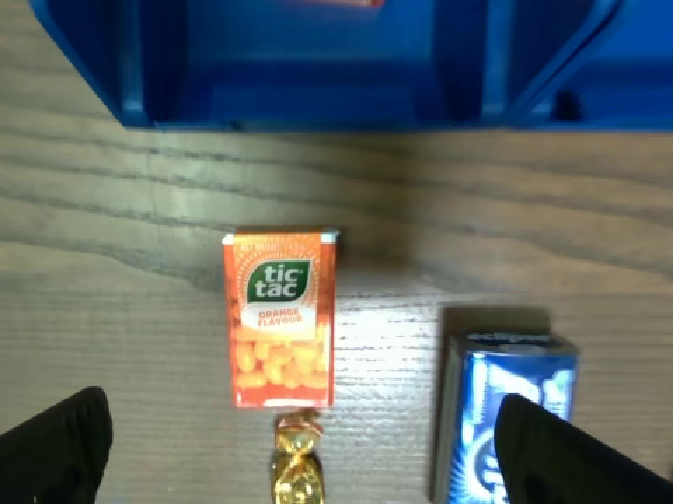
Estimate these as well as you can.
**Question:** the depth at the point at (586, 381) in millimetres?
**Answer:** 182

**Question:** how much behind the tray wall at (276, 84) is the gold candy at (299, 469)
Measure in millimetres.
**Answer:** 40

**Question:** Work out how much farther the point at (619, 308) lies from the camera than the point at (478, 86) does. Measure in millimetres.
**Answer:** 59

**Question:** So which is further, the point at (609, 420) or the point at (306, 373)?
**Answer:** point at (609, 420)

